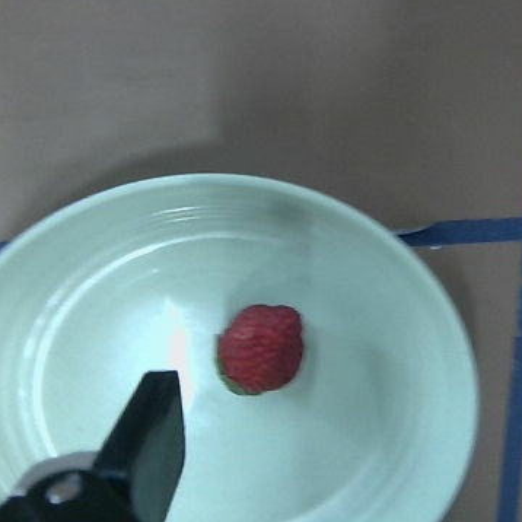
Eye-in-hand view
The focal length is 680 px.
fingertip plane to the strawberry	2.9 inches
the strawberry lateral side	left
